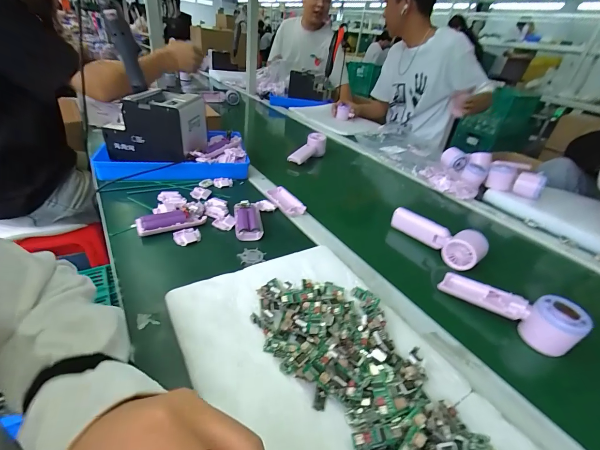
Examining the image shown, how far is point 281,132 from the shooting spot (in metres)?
1.650

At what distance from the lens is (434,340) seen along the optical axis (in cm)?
37.3

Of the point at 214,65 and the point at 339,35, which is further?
the point at 214,65

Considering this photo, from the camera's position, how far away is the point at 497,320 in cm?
41.8

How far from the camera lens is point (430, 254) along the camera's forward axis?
550mm

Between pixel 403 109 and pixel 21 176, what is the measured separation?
1385mm

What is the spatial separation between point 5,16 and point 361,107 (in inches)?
45.87

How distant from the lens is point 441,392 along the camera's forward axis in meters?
0.304

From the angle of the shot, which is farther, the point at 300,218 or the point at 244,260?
the point at 300,218

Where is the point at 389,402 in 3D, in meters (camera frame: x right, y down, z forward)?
(0.079, 0.156, 0.263)

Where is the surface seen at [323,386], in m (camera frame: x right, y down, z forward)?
(0.022, 0.153, 0.284)

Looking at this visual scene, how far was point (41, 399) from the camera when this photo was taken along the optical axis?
0.198 metres

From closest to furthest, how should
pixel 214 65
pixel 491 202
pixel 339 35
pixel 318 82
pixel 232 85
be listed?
pixel 491 202, pixel 339 35, pixel 318 82, pixel 232 85, pixel 214 65

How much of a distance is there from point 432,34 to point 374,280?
115.0 cm

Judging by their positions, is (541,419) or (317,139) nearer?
(541,419)

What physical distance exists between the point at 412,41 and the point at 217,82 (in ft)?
3.628

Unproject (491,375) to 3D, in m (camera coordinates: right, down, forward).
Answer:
(0.215, 0.170, 0.336)

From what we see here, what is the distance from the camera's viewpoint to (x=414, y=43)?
4.196 ft

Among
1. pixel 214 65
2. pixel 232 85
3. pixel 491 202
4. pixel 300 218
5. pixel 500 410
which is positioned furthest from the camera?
pixel 214 65

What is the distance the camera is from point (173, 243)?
1.545 ft

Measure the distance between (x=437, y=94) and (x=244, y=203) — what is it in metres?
1.005

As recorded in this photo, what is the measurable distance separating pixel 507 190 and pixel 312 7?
5.117ft

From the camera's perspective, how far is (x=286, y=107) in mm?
1382
